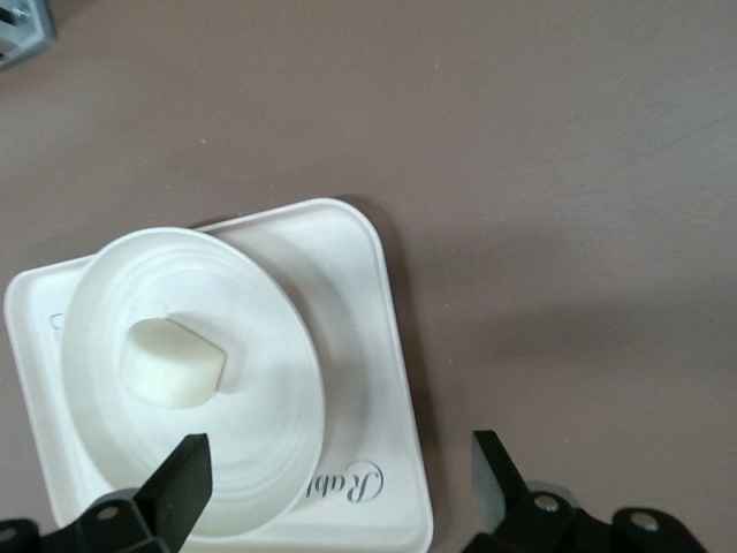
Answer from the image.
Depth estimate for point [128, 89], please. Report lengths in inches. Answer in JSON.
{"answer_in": 11.6}
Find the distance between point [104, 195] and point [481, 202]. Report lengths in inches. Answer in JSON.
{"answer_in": 10.2}
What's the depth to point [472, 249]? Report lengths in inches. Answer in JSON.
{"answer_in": 9.3}
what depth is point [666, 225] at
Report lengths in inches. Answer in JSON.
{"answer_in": 8.2}
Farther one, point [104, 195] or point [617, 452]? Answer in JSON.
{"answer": "point [104, 195]"}
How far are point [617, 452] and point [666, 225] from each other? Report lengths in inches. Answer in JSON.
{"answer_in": 4.6}
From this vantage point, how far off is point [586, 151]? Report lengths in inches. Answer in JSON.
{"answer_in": 8.4}
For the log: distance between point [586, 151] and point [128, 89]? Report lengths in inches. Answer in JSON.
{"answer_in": 11.3}
